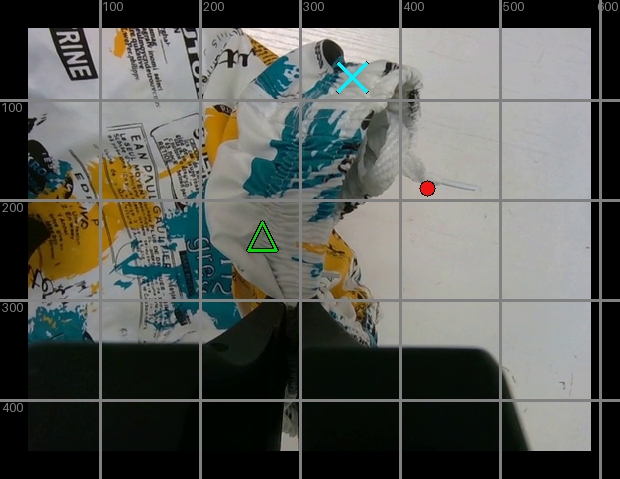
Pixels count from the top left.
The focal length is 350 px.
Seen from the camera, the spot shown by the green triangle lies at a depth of 12 cm.
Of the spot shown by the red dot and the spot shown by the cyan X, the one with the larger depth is the spot shown by the red dot.
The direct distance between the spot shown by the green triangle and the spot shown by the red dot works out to 25 cm.
